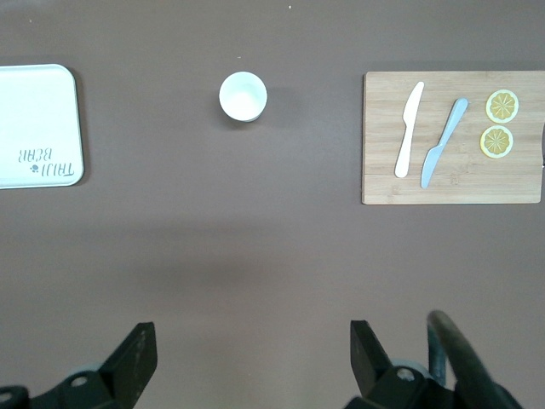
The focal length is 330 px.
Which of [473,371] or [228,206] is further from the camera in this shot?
[228,206]

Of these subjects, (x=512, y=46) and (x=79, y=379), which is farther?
(x=512, y=46)

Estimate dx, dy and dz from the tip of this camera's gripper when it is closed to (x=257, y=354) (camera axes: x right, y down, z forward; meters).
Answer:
(-0.023, 0.235, 0.490)

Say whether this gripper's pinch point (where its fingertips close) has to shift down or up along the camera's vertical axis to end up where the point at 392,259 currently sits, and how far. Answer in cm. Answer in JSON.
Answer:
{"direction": "down", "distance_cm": 4.3}

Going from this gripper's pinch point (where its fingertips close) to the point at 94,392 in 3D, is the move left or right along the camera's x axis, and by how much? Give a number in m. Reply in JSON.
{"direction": "left", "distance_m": 0.043}

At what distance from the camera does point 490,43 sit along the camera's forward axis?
0.59 m

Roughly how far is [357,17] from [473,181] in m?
0.37

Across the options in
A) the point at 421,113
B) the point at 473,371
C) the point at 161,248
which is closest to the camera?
the point at 473,371

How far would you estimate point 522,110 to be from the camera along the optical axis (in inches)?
23.31

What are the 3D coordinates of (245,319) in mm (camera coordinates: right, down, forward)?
(-57, 222, 647)

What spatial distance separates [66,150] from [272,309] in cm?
49.6

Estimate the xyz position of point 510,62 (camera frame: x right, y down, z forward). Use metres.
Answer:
(0.431, -0.262, 0.597)

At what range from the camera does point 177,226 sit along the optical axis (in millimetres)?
630

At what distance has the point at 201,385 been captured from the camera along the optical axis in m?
0.66

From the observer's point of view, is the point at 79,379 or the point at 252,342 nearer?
the point at 79,379

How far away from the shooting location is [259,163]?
2.028 feet

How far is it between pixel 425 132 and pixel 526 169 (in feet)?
0.67

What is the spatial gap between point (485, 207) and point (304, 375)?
0.48 meters

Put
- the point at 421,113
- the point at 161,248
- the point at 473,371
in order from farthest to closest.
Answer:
1. the point at 161,248
2. the point at 421,113
3. the point at 473,371

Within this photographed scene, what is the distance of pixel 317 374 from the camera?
657mm

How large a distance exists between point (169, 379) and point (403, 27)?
2.661ft

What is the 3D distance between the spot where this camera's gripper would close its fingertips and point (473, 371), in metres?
0.10

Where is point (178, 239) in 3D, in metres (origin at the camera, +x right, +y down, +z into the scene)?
(-0.185, 0.065, 0.633)

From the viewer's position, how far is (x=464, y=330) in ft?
2.10

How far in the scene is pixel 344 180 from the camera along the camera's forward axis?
0.62m

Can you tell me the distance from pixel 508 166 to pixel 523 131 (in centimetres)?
6.7

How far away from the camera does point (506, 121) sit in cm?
59.4
